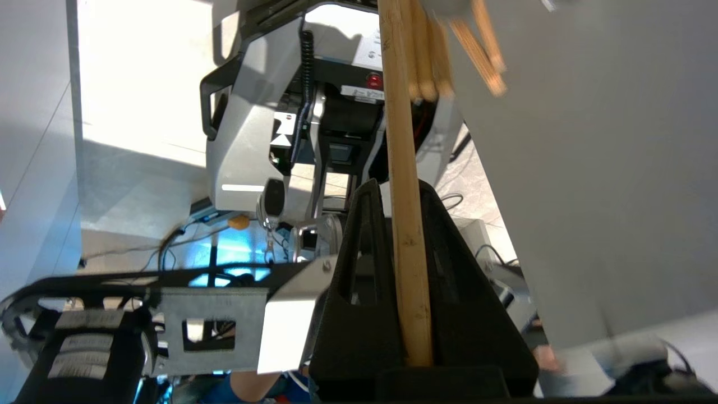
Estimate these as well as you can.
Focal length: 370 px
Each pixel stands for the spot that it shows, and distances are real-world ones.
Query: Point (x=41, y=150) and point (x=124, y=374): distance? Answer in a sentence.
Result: Measured in 3D, the distance from point (x=41, y=150) to point (x=124, y=374) is 578 mm.
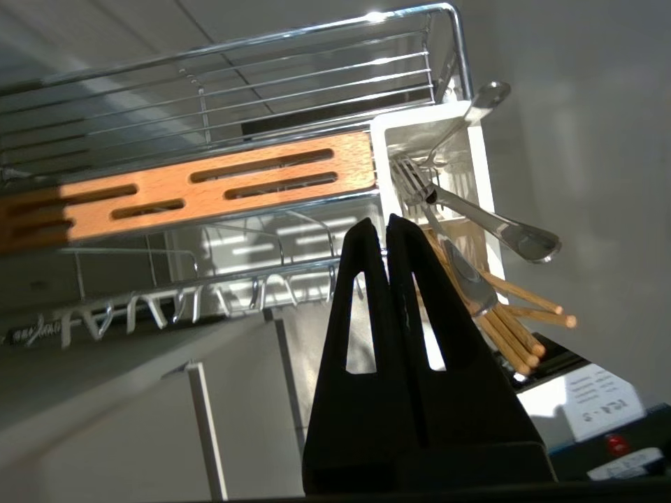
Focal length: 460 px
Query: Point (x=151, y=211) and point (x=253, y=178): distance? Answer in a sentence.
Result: Measured in 3D, the distance from point (x=151, y=211) to point (x=253, y=178) is 88 mm.
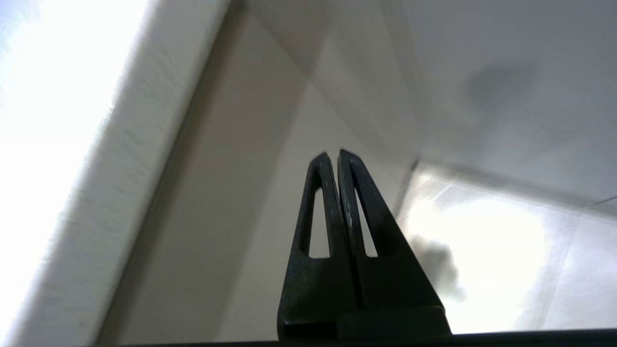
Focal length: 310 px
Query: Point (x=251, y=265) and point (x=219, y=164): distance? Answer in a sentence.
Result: Measured in 3D, the distance from point (x=251, y=265) to point (x=219, y=164) is 133 mm.
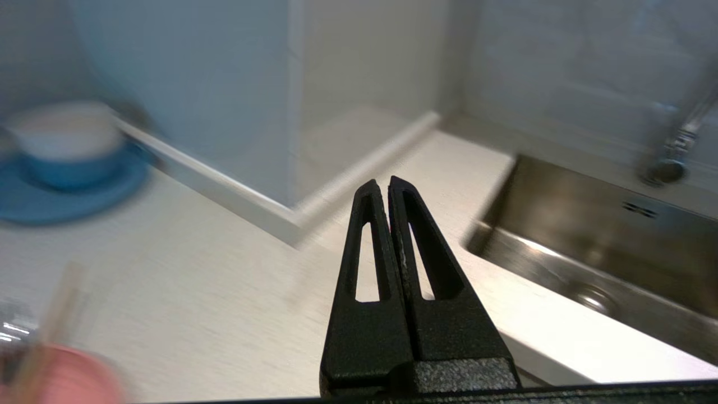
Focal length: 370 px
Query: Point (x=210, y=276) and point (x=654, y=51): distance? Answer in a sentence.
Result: Measured in 3D, the distance from point (x=210, y=276) to point (x=654, y=51) is 839 mm.
